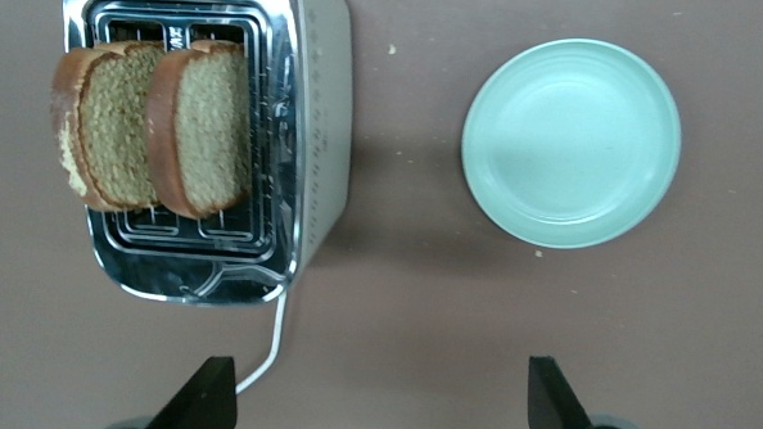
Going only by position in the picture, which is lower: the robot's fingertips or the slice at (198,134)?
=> The robot's fingertips are lower in the picture.
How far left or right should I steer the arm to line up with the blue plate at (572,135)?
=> 16.0 centimetres right, roughly.
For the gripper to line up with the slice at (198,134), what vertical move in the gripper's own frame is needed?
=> A correction of 7.7 centimetres up.
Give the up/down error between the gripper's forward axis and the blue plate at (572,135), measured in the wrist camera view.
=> Move 7.6 centimetres up.
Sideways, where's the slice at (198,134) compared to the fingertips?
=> I'd say 11.7 centimetres left.
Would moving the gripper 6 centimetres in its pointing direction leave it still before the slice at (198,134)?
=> Yes
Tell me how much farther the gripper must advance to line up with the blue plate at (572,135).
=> About 32.1 centimetres along the axis.
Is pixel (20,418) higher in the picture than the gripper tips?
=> No.
